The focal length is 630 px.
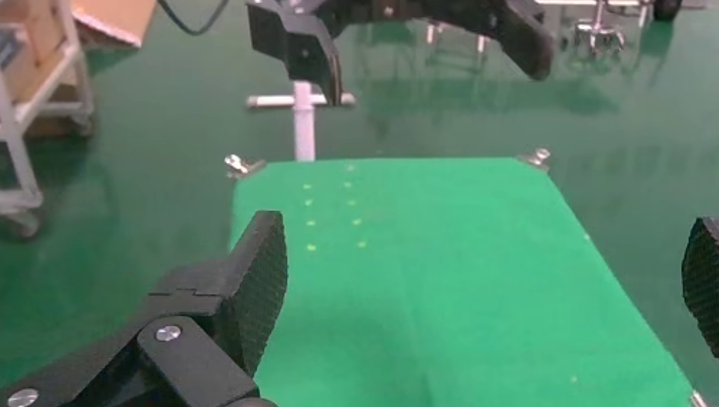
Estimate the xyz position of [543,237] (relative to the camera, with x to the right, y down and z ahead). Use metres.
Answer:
(0.348, 0.064, 1.152)

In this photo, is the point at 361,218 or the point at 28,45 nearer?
the point at 361,218

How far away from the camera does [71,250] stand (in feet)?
8.996

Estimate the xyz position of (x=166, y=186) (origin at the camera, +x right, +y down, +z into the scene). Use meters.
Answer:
(-0.887, -0.080, 3.113)

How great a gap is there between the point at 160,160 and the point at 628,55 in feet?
10.590

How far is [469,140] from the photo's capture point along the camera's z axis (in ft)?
11.325

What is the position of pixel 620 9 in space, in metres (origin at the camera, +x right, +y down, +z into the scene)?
(2.201, -1.647, 5.045)

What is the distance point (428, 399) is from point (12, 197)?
2567 mm

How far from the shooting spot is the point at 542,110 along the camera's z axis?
3.707m

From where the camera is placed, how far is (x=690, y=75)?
400.7cm

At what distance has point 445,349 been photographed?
0.934m

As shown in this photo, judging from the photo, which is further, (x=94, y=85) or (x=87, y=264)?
(x=94, y=85)

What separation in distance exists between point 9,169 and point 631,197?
2.928 meters

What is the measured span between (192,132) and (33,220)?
0.961 metres

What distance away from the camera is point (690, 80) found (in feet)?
12.957

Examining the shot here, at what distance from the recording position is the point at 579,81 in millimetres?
4017

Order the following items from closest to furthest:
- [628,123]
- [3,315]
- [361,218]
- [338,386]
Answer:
1. [338,386]
2. [361,218]
3. [3,315]
4. [628,123]

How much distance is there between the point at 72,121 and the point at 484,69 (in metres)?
2.531

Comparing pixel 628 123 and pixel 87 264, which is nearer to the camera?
pixel 87 264

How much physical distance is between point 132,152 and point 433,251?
264.6 cm

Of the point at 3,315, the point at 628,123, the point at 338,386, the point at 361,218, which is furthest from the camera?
the point at 628,123

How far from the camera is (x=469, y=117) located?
144.53 inches

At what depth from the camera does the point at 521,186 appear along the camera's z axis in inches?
51.01
